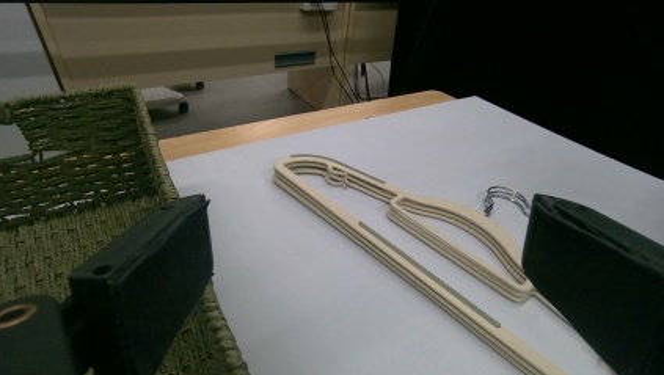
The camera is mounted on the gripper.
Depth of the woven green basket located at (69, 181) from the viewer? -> 31.7 cm
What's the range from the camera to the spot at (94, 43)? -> 115.6 cm
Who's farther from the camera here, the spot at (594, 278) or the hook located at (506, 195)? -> The hook located at (506, 195)
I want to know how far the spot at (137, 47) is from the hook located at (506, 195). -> 133.0 cm
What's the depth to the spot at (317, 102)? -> 199.5 cm
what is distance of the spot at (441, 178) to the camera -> 44.6 cm
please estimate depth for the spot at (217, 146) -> 49.4 cm
